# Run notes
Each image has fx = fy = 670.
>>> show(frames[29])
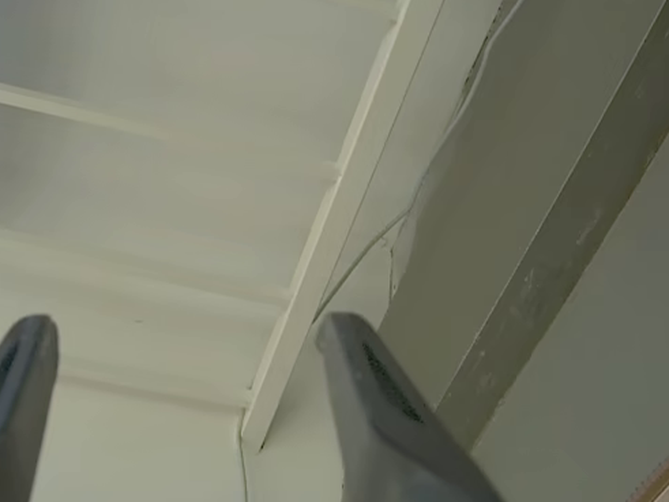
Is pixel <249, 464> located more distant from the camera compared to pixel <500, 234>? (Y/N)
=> Y
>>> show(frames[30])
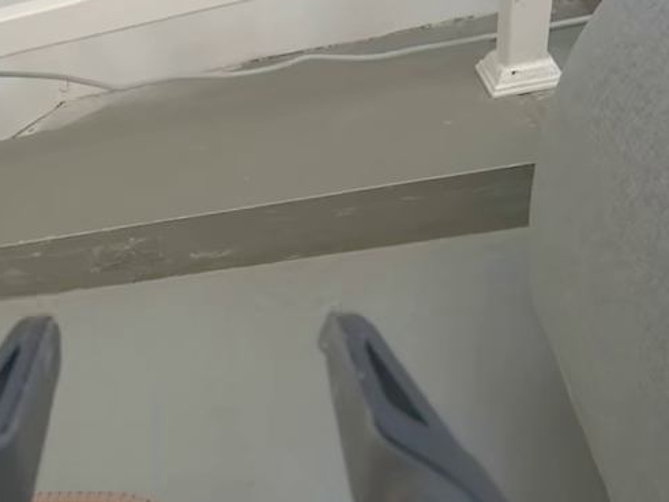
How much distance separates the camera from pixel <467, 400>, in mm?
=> 540 mm
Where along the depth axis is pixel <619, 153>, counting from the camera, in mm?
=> 332 mm
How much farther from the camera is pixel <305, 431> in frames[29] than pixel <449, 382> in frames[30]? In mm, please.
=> 527 mm
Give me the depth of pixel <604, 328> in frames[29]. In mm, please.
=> 758 mm
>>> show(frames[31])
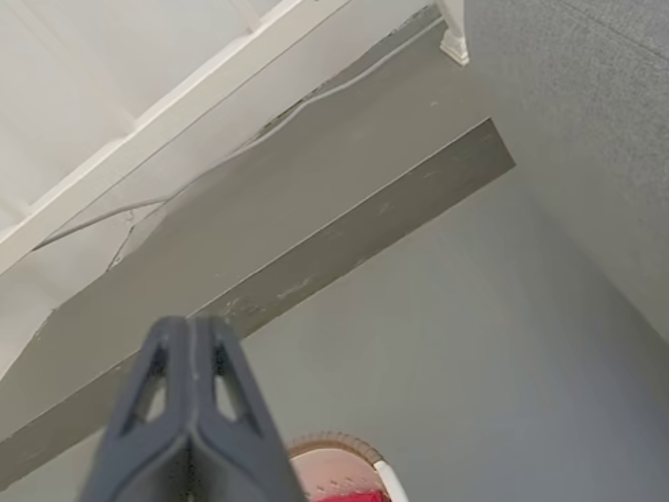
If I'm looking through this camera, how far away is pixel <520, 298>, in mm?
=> 663 mm
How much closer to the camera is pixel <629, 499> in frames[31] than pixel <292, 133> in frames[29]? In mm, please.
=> 564 mm
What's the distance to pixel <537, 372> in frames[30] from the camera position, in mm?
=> 554 mm
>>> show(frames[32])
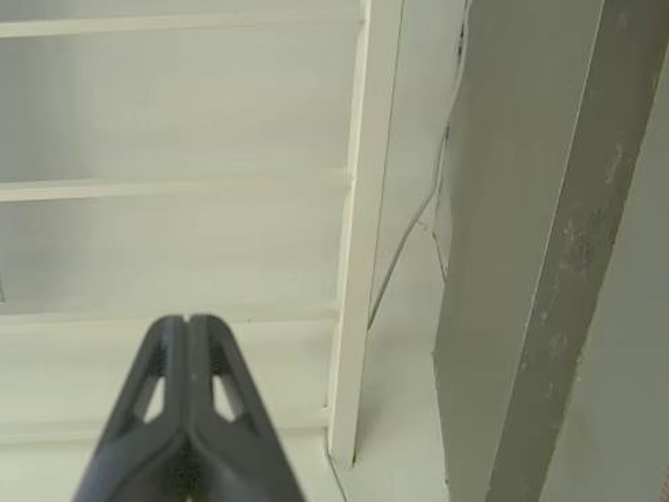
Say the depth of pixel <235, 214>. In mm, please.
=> 1090 mm
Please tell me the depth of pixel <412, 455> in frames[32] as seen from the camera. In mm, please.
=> 1087 mm
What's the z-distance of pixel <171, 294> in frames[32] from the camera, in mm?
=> 1102 mm
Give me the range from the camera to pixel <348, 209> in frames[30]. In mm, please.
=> 650 mm
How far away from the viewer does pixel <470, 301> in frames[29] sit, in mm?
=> 867 mm
